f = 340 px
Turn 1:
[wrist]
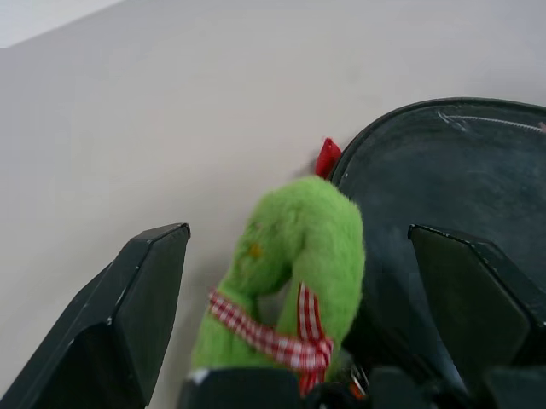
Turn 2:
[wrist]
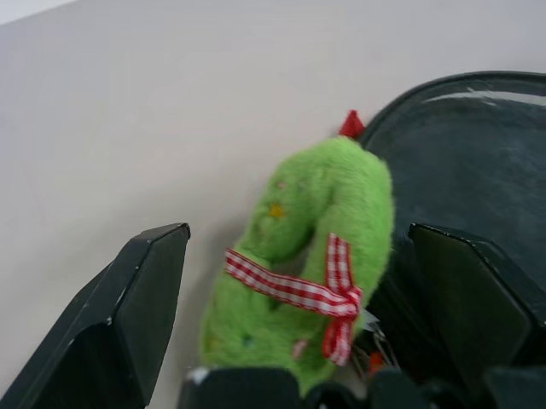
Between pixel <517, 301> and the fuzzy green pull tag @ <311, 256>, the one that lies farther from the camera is the fuzzy green pull tag @ <311, 256>.
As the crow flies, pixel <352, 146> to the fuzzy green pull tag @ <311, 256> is 1.4 in.
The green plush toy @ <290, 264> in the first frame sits 3.9 in from the camera.
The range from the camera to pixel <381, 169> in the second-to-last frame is 5.6 in.
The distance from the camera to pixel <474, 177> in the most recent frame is 5.3 in.
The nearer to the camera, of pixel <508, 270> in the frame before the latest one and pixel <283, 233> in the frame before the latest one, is pixel <508, 270> in the frame before the latest one.
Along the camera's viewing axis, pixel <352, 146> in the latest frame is 4.0 in out.
